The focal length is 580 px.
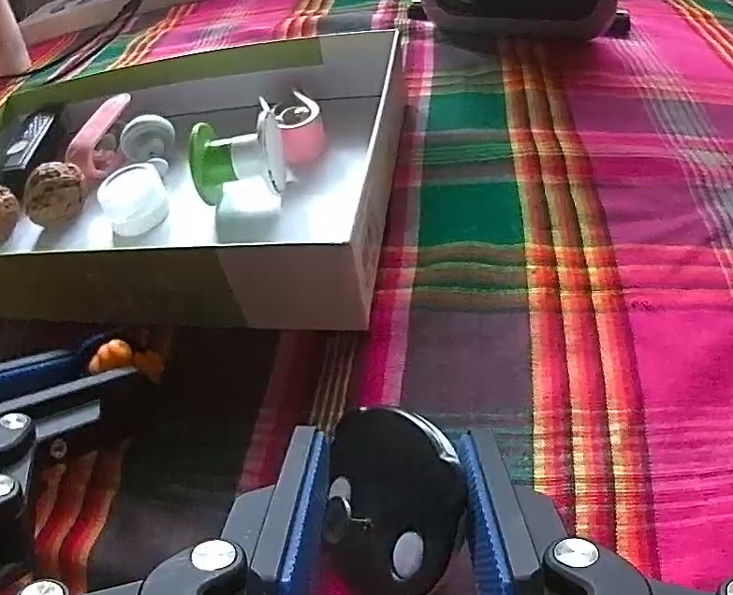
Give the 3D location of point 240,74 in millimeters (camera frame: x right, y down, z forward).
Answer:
(-62, -108, 261)

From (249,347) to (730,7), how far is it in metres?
0.437

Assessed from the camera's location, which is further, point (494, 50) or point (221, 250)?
point (494, 50)

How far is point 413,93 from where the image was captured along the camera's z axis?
0.270m

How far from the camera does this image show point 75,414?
0.126m

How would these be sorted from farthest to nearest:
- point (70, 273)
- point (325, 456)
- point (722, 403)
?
point (70, 273)
point (722, 403)
point (325, 456)

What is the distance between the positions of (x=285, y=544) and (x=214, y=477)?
0.224ft

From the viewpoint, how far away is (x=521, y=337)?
162 mm

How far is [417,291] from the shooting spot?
17.9 cm

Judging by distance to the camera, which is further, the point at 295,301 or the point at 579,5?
the point at 579,5

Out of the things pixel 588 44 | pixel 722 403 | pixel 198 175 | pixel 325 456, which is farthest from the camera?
pixel 588 44

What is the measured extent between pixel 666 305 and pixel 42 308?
209 millimetres

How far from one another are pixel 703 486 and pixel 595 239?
93 millimetres

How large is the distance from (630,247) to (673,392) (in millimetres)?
58

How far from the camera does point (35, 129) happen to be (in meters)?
0.266

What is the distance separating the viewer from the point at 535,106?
9.69 inches

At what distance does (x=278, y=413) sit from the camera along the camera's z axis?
6.15 inches

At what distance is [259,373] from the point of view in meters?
0.167

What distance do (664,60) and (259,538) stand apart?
0.316m

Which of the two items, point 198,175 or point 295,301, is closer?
point 295,301

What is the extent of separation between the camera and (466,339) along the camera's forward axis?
164mm

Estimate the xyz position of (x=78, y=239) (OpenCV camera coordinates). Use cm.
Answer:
(-12.3, -2.5, 22.4)

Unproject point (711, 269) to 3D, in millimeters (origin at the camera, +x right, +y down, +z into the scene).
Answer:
(114, -9, 167)
